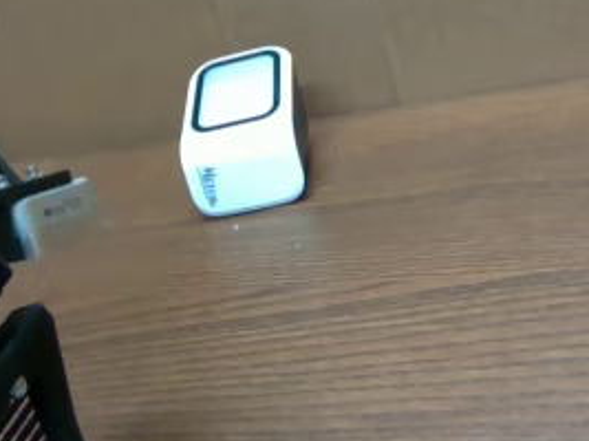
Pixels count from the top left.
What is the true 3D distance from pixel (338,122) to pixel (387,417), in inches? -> It comes to 14.0 inches.
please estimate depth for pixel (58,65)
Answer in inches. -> Around 28.9 inches.
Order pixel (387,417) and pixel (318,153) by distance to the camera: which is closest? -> Pixel (387,417) is closer.
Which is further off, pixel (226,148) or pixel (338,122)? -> Pixel (338,122), it's more distant.
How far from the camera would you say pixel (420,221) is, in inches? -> 18.5 inches, roughly.
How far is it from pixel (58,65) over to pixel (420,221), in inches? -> Looks like 17.8 inches.
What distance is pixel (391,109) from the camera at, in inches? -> 25.2 inches, roughly.
